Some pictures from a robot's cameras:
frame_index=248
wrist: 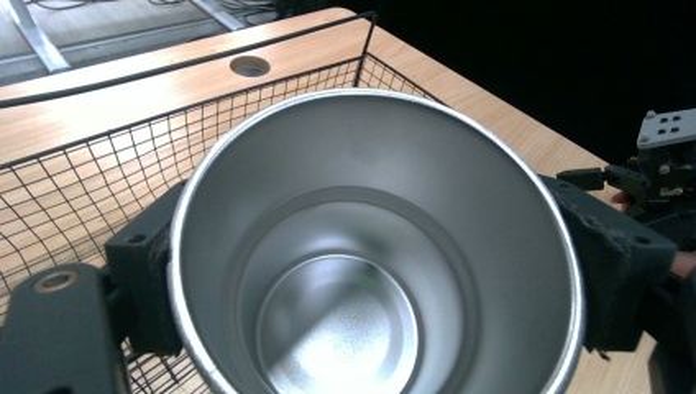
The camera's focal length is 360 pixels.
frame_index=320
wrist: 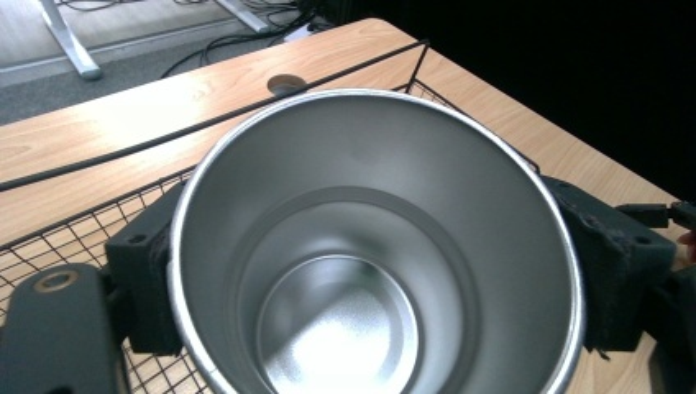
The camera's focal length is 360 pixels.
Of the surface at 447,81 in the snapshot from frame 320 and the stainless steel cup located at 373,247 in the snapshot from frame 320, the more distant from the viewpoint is the surface at 447,81 in the snapshot from frame 320.
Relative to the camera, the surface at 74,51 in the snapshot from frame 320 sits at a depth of 144.7 cm.
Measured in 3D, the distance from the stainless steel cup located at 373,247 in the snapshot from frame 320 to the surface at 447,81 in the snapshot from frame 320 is 44.6 cm.
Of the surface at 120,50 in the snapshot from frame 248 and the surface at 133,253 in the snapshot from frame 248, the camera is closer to the surface at 133,253 in the snapshot from frame 248.
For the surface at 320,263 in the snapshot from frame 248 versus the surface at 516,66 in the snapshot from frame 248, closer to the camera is the surface at 320,263 in the snapshot from frame 248.
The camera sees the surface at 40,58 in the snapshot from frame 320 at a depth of 145.2 cm.
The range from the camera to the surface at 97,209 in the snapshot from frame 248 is 28.1 cm.
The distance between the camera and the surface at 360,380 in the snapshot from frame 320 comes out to 10.1 cm.
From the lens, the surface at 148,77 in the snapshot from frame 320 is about 147.3 cm away.
